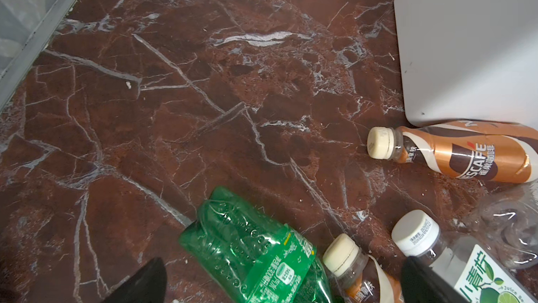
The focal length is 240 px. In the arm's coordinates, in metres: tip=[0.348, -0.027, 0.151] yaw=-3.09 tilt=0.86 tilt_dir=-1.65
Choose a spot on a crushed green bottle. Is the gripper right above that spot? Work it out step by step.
Crushed green bottle: pixel (260, 260)
Spot straight below the gripper: (262, 257)
Gap right in the image ≈ -0.001 m
Gap up in the image ≈ -0.002 m
Image right, in the arm's axes = (cos(yaw), sin(yaw)) = (cos(-3.09), sin(-3.09)) = (-0.999, -0.052)
Image up, in the arm's axes = (-sin(yaw), cos(yaw)) = (0.052, -0.999)
Move = gap right × image right + gap up × image up = -0.001 × (-0.999, -0.052) + (-0.002) × (0.052, -0.999) = (0.001, 0.002) m
New position = tip + move = (0.348, -0.027) + (0.001, 0.002) = (0.349, -0.025) m
Length of the move = √(0.001² + 0.002²) = 0.002 m
Lined up (within 0.02 m)? 0.002 < 0.02, so yes
